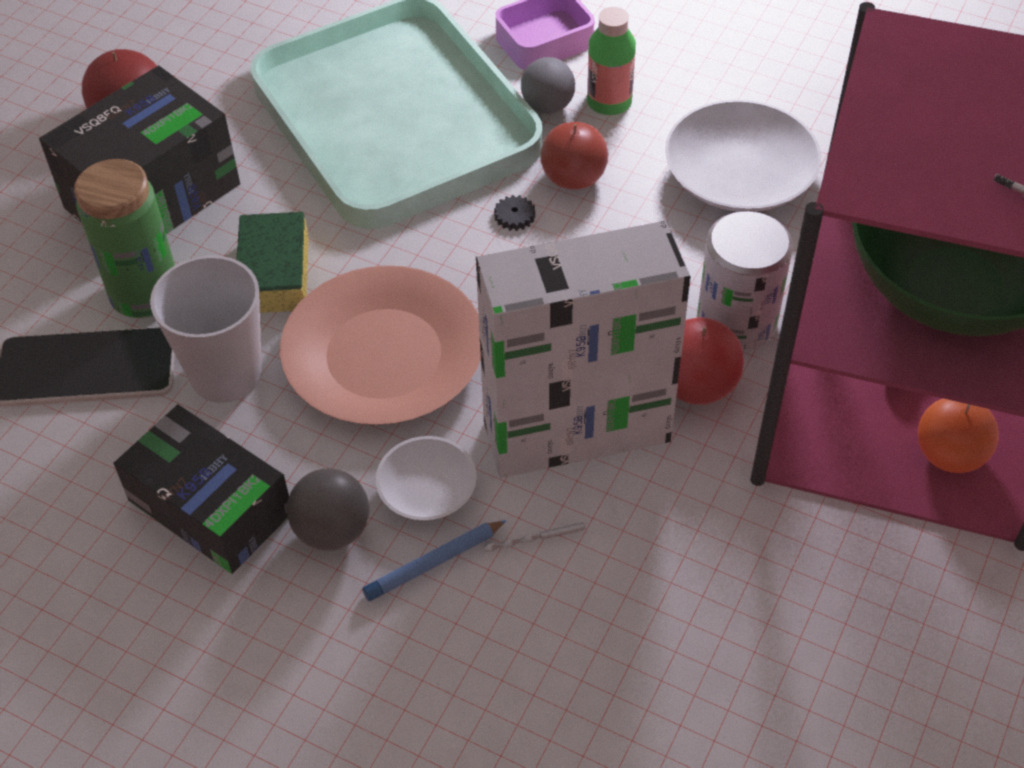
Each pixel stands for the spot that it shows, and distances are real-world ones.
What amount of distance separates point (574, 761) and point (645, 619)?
133 millimetres

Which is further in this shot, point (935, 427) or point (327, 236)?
point (327, 236)

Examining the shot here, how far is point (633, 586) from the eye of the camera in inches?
47.21

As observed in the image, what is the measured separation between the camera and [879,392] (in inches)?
51.49

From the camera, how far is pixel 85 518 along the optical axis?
1246 millimetres

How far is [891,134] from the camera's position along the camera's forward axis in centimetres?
104.2

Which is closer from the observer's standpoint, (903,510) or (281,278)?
(903,510)

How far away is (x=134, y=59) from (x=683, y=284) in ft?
2.213

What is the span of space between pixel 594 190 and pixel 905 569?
1.620 feet

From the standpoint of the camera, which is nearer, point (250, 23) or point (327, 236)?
point (327, 236)

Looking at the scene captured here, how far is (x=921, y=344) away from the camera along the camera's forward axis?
3.719ft

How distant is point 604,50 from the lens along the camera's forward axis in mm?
1475

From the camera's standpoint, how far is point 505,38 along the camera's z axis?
1.584 m

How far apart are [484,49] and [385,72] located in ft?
0.366

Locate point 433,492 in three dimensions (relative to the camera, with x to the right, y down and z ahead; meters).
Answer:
(-0.066, 0.091, 1.252)

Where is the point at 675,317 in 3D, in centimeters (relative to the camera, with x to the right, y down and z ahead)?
(12.6, -5.1, 114.8)

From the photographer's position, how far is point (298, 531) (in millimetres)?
1188
